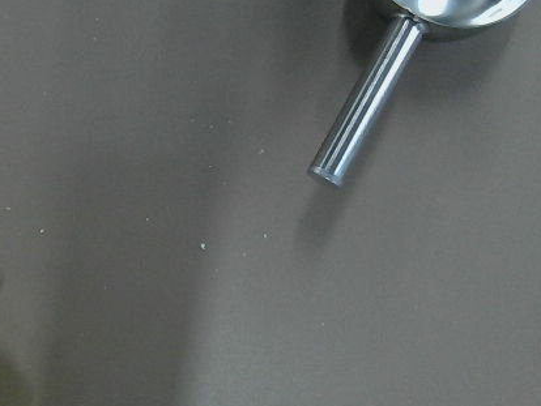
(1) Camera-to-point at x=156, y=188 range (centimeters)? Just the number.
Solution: 35.7
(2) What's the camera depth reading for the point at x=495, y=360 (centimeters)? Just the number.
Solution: 35.8
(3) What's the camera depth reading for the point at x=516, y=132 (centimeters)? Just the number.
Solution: 35.7
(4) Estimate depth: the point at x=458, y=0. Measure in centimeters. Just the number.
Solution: 33.0
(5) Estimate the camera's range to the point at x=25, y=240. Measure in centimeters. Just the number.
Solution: 35.6
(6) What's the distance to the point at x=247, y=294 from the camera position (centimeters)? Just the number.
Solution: 35.7
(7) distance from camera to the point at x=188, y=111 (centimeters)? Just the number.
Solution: 35.6
